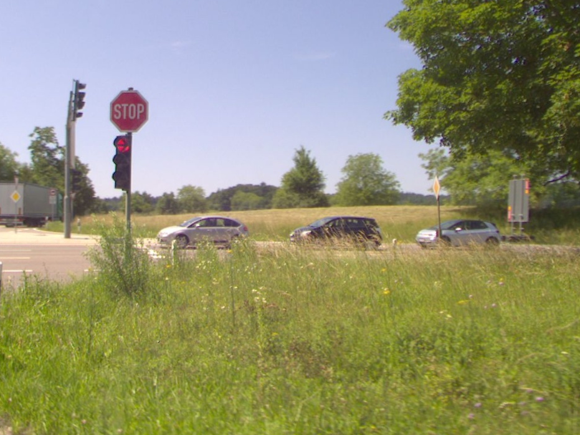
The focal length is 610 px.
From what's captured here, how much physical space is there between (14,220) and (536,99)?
158 ft

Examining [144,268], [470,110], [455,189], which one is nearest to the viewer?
[144,268]

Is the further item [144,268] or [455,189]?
[455,189]

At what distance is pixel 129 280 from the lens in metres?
10.1

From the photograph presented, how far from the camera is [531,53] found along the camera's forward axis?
15.3m

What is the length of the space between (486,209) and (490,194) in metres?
4.19

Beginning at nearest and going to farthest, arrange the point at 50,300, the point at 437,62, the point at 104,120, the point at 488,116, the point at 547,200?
the point at 50,300 < the point at 104,120 < the point at 488,116 < the point at 437,62 < the point at 547,200

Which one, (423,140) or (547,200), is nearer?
(423,140)

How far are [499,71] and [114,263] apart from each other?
12.1m

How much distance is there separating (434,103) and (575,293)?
686 cm

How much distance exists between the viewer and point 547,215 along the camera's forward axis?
169 ft

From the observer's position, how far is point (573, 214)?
171ft

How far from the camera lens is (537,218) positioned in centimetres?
5108

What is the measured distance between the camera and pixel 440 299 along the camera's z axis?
26.9ft

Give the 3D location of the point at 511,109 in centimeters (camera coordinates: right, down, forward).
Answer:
(514, -245, 1515)

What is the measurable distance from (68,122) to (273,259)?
20.8 meters

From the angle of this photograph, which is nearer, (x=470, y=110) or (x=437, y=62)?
(x=470, y=110)

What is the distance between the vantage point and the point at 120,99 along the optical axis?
1321 centimetres

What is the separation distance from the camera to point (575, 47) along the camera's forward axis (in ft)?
45.4

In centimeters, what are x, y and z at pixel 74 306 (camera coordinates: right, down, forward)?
(-275, 109, 754)

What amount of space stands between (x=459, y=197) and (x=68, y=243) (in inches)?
1273

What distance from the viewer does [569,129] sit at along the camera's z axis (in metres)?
13.3

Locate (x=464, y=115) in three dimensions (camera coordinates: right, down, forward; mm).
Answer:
(3783, -2173, 14073)
